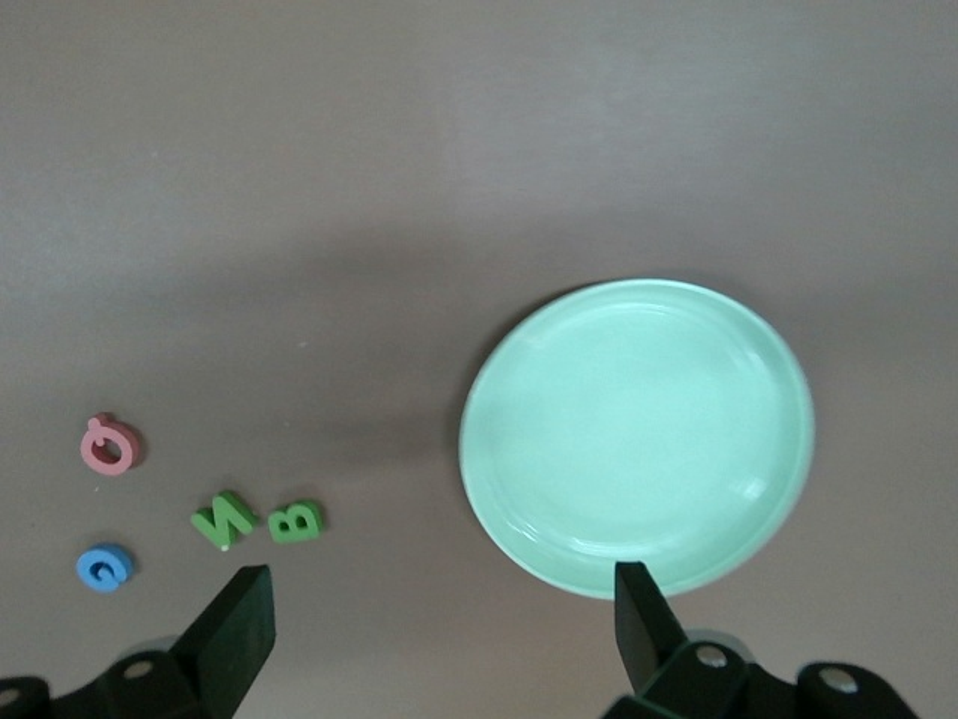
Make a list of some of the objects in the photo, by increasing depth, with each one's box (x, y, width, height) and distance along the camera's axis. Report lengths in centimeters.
mint green plate: [460, 280, 354, 318], 34.9 cm
pink letter: [81, 413, 58, 63], 35.1 cm
green letter: [192, 491, 67, 60], 36.6 cm
green letter: [268, 500, 55, 44], 37.3 cm

